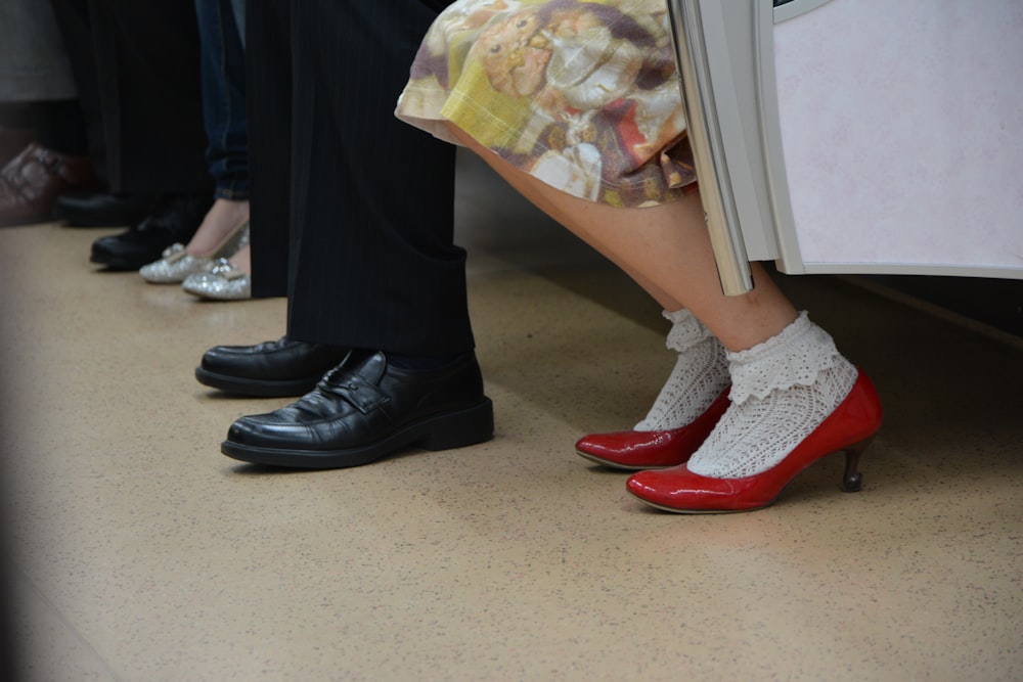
**Question:** 10 ft: is the spot at x=1014, y=361 farther than that from the camera? Yes or no?
**Answer:** No.

**Question:** So how far away from us is the spot at x=953, y=459 in this picture (feet)?
**Answer:** Estimated at 6.0 ft.

**Question:** What's the z-distance of the white lace sock at x=774, y=400 from the camera (feet)?
**Answer:** The depth is 5.6 ft.

**Question:** How far off is the black loafer at x=369, y=416 from the white lace sock at x=774, y=400 (feet)?
**Answer:** I'd say 1.4 ft.

**Question:** camera to the shoe sole at x=390, y=445 distance pls
(in feet)
**Answer:** Estimated at 6.2 ft.

**Question:** what depth is the black loafer at x=369, y=416 at
(in feet)
**Answer:** I'd estimate 6.1 ft.

**Question:** The silver glitter flat shoe at x=189, y=263 vs the red high heel shoe at x=773, y=480: how much deeper into the scene is the first (feet)?
**Answer:** Depth difference is 3.0 ft.

